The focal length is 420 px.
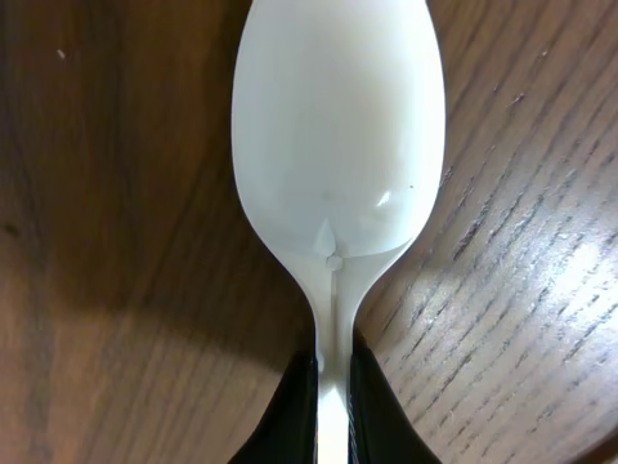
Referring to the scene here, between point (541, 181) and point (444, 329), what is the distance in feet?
0.116

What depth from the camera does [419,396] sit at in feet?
0.311

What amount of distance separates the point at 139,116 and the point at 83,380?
0.230 ft

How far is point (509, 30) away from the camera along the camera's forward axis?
6.3 cm

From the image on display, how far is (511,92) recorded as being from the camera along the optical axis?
67 mm

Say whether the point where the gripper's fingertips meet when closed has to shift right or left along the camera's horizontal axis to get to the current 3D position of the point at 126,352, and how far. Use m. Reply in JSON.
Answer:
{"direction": "left", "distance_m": 0.047}

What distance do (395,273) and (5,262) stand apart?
8.5 cm

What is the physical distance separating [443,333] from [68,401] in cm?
9.6

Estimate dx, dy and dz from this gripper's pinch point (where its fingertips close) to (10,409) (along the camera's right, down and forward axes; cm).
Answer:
(-8.3, 1.3, 1.9)

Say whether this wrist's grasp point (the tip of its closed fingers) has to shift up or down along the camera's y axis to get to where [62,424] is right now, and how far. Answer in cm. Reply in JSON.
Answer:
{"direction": "down", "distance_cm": 1.7}

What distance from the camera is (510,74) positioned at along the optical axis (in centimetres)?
6.5

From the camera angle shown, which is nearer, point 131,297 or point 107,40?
point 107,40

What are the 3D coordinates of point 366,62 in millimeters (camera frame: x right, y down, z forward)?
(9, -27, 66)

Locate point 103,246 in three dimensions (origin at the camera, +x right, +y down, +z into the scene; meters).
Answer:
(-0.043, 0.003, 0.089)

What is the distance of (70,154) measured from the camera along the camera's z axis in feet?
0.267

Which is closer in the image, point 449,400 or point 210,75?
point 210,75

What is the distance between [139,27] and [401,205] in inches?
2.12

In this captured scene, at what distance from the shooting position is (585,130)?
6.7cm

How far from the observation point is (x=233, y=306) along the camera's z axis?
0.299 ft

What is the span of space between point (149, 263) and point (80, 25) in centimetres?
4.6

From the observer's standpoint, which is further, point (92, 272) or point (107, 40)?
point (92, 272)

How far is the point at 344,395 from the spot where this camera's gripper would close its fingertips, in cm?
2.6

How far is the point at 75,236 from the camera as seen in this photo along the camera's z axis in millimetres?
89

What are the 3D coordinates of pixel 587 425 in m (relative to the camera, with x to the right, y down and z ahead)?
(0.064, 0.044, 0.092)

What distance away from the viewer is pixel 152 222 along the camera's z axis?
8.5 cm
